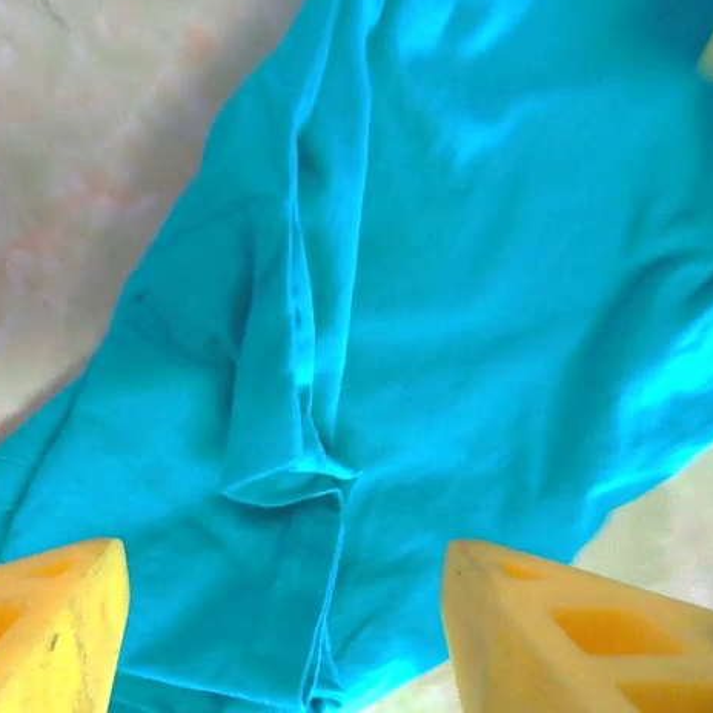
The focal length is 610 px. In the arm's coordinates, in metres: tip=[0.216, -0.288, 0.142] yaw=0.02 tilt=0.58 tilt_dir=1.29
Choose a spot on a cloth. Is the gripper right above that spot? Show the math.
Cloth: pixel (449, 297)
Where the gripper would land: (229, 453)
Error right in the picture ≈ 0.087 m
Error up in the picture ≈ 0.053 m
Picture right, in the arm's axes = (cos(yaw), sin(yaw)) = (cos(0.02), sin(0.02)) = (1.000, 0.020)
Picture up, in the arm's axes = (-sin(yaw), cos(yaw)) = (-0.020, 1.000)
Move = error right × picture right + error up × picture up = 0.087 × (1.000, 0.020) + 0.053 × (-0.020, 1.000) = (0.086, 0.055) m
New position = tip + move = (0.216, -0.288) + (0.086, 0.055) = (0.302, -0.233) m
Distance to move = √(0.086² + 0.055²) = 0.102 m
Lined up (within 0.02 m)? 0.102 ≥ 0.02, so no
